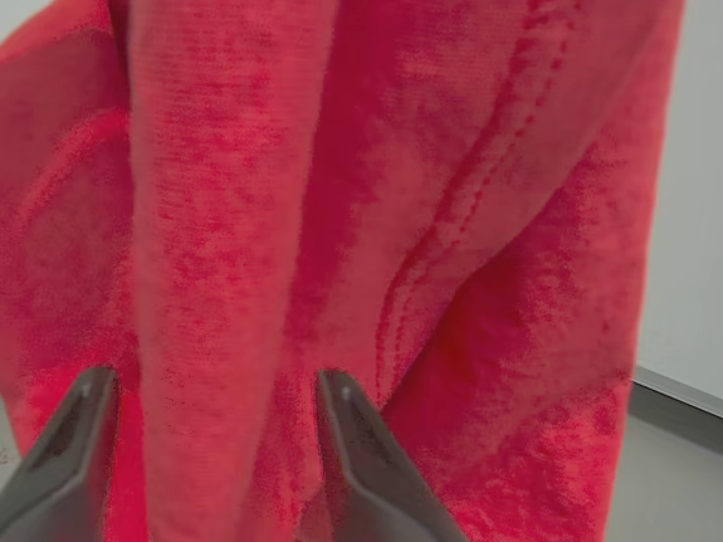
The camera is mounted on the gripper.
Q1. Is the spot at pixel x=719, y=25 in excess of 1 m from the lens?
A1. no

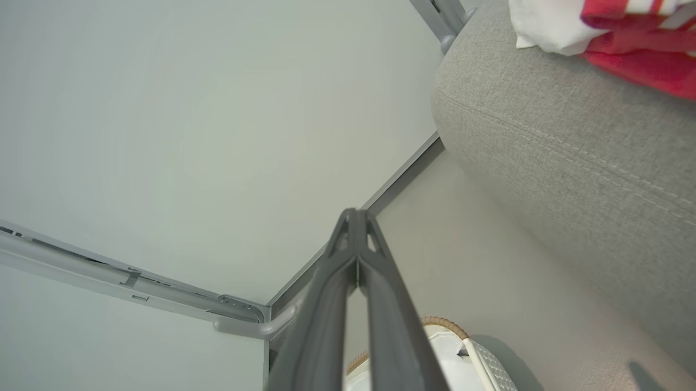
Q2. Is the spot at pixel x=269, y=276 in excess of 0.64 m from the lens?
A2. yes

